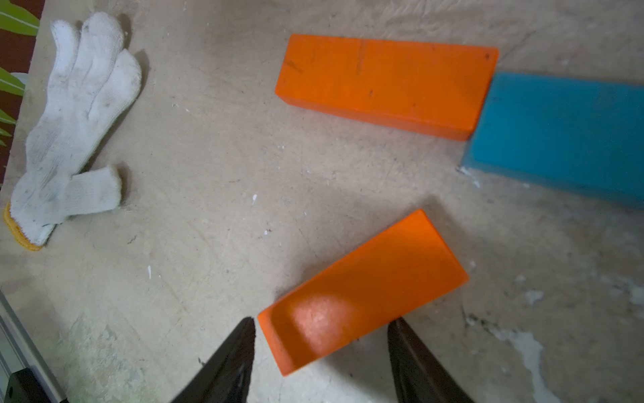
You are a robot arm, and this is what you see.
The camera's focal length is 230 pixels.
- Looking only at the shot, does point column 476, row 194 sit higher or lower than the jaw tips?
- higher
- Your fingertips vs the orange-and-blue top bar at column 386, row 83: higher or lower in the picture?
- lower
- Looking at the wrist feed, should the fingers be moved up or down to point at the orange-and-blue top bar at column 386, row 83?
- up
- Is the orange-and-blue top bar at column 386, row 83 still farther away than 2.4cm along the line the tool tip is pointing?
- yes
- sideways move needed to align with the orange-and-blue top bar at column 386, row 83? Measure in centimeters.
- right 2.6cm
